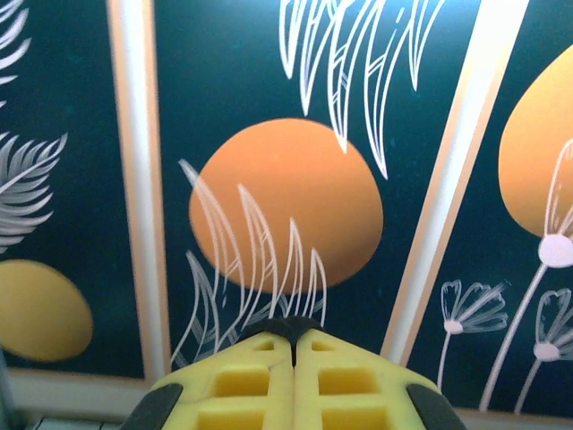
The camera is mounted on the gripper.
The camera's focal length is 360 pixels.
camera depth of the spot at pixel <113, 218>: 42.6 centimetres
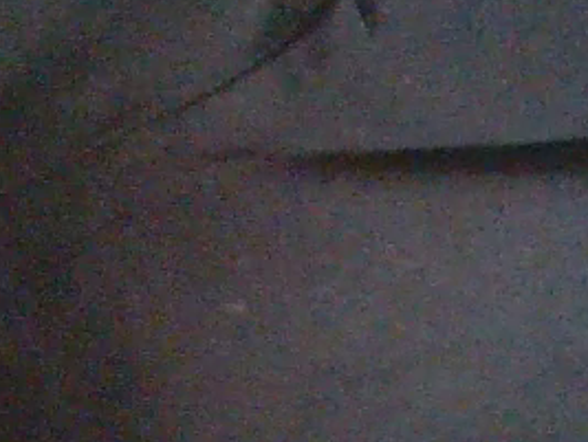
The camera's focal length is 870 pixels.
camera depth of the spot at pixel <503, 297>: 17.3 centimetres
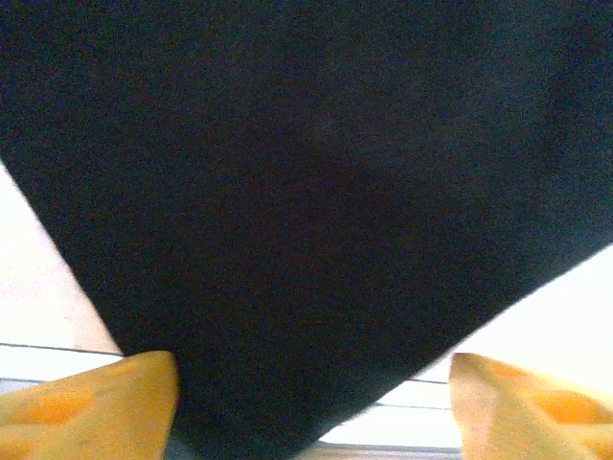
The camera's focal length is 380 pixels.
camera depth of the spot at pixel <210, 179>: 9.2 centimetres
